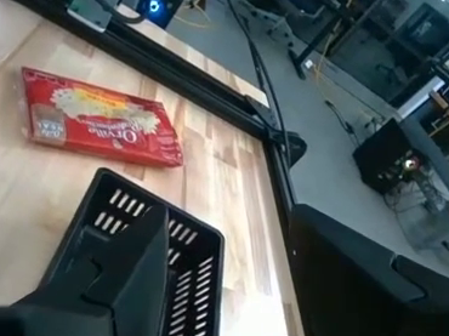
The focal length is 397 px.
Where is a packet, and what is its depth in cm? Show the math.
Pixel: (99, 118)
Opposite edges: (27, 103), (180, 144)
Apparent span = sqrt((180 - 27)^2 + (144 - 103)^2) = 158 px
True span: about 15.7 cm
Depth = focal length * true span / apparent span = 397 * 15.7 / 158 = 39.4 cm
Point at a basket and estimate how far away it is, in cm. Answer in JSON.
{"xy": [201, 293], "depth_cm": 28.3}
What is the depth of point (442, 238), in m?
2.91
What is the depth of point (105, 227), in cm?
30.7
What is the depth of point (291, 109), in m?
3.55
